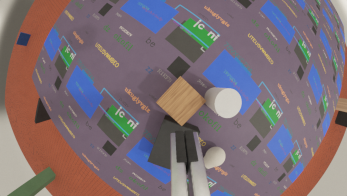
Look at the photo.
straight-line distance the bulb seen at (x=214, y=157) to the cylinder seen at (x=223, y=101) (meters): 0.08
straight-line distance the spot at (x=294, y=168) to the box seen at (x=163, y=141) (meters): 0.35
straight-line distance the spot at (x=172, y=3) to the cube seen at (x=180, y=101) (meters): 0.15
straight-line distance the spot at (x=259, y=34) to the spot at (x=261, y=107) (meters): 0.12
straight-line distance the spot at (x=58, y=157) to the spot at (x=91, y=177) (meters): 0.74
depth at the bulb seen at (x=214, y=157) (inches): 6
